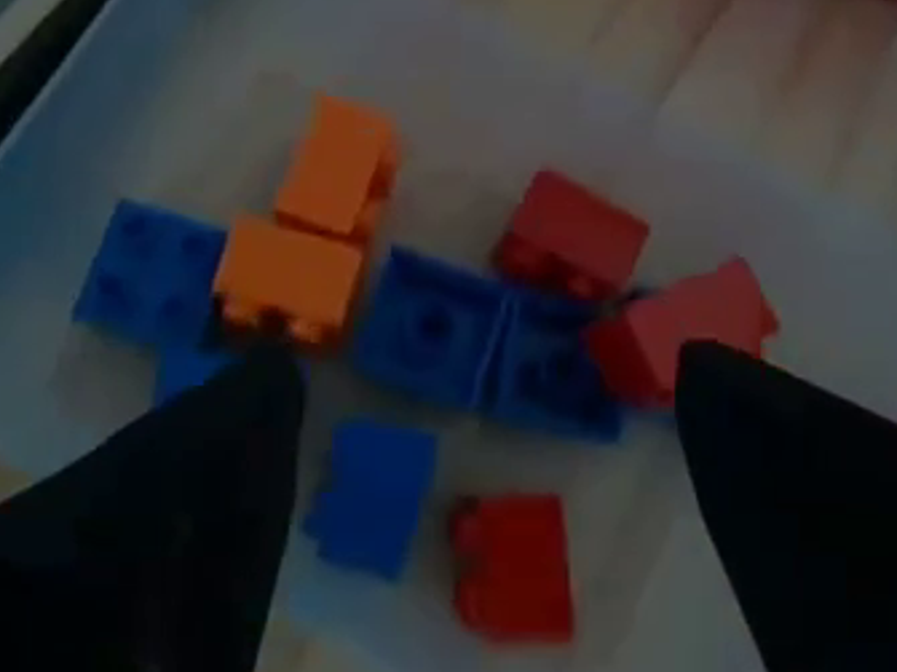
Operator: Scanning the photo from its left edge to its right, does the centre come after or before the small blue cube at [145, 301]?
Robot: After.
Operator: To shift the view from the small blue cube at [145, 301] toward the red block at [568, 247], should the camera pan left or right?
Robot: Right.
